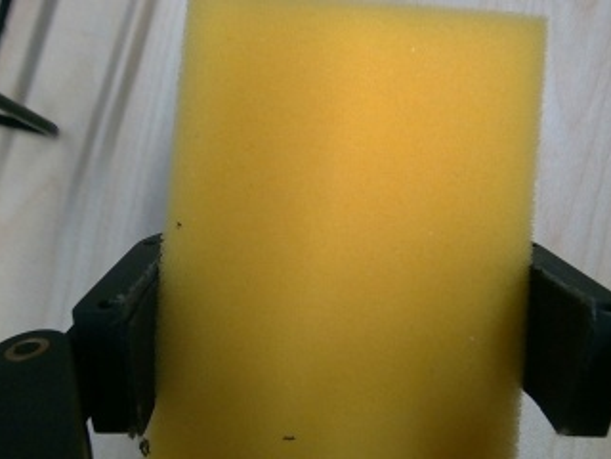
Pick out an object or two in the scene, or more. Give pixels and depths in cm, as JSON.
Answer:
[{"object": "sponge", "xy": [350, 230], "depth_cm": 7.0}]

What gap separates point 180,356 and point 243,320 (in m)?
0.014

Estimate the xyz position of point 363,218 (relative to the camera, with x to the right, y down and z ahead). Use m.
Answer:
(0.010, -0.002, 0.070)

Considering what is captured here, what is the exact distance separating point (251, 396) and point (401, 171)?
4.7cm

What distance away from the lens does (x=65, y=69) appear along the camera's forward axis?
0.466ft

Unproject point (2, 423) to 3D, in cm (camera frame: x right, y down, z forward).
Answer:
(-3.7, 2.3, 4.9)

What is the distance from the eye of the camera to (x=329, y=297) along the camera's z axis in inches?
2.78

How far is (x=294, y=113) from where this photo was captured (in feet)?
0.223

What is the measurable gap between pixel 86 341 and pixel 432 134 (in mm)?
66

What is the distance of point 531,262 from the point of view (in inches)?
3.20

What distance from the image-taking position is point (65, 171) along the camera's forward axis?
0.138 metres

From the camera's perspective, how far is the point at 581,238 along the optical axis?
5.52 inches

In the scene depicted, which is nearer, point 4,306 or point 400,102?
point 400,102

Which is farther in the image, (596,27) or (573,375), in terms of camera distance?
(596,27)

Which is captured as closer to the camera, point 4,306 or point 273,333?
point 273,333

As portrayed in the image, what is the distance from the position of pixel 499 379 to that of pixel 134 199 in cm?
11.7

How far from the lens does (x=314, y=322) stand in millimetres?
71

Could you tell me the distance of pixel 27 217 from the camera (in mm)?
136
